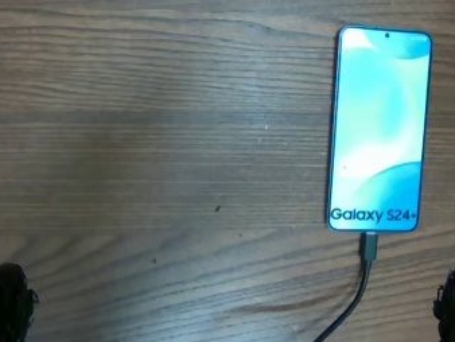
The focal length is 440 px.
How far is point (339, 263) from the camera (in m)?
0.351
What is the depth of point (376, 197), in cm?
34.2
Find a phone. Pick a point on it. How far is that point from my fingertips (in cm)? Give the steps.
Where the fingertips would meet: pixel (239, 290), depth ≈ 9.5 cm
Phone: pixel (384, 54), depth ≈ 33.4 cm
Forward = object depth − fingertip depth = 33.4 − 9.5 = 23.9 cm
Right of the fingertips ≈ 10.9 cm
Down from the fingertips ≈ -9.6 cm
Straight-line distance = √(forward² + right² + down²) = √(23.9² + 10.9² + (-9.6)²) = 28.0 cm
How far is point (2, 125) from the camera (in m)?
0.309
